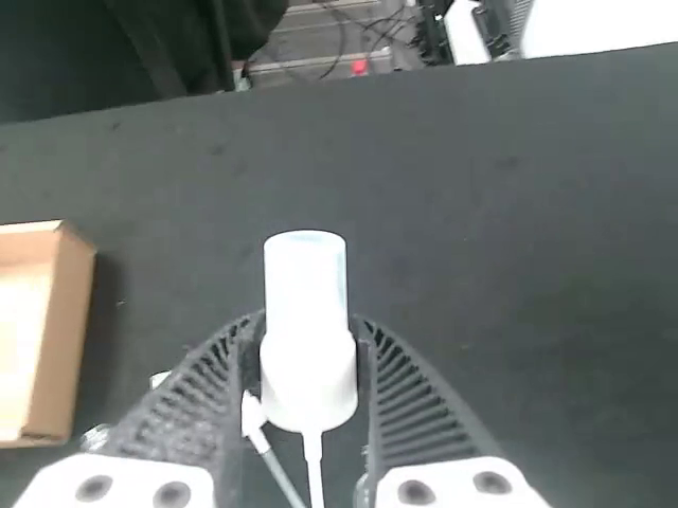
When the spot at 301,320 and the spot at 238,119 are compared by camera distance, the farther is the spot at 238,119.
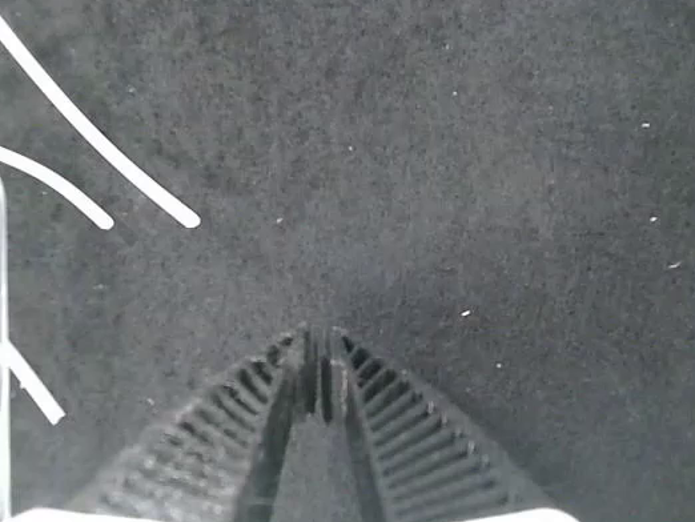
When the spot at 425,478 and the spot at 460,59 are compared by camera distance, the farther is the spot at 460,59.
